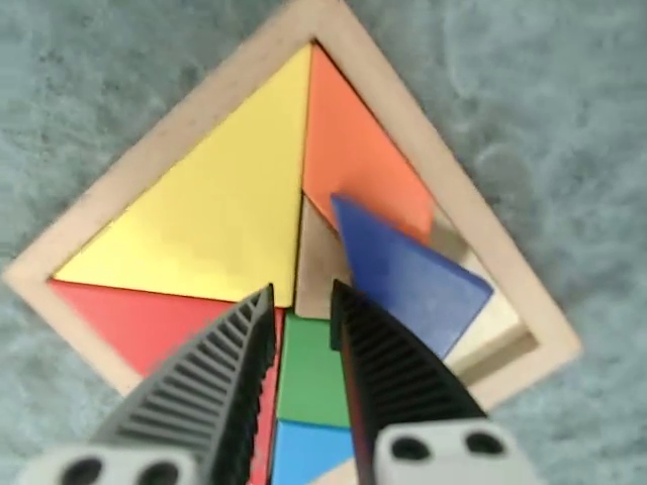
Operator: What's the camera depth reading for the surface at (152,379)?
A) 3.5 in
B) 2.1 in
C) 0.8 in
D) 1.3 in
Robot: A
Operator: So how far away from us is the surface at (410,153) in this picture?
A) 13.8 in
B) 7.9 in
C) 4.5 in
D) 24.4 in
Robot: C
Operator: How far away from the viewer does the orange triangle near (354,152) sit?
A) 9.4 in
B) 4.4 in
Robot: B
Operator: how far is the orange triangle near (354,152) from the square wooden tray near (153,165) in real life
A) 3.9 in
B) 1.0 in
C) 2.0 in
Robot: C
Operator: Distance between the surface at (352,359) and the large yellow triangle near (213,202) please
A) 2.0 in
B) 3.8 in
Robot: A
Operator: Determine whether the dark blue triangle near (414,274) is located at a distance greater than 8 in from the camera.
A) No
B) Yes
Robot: A
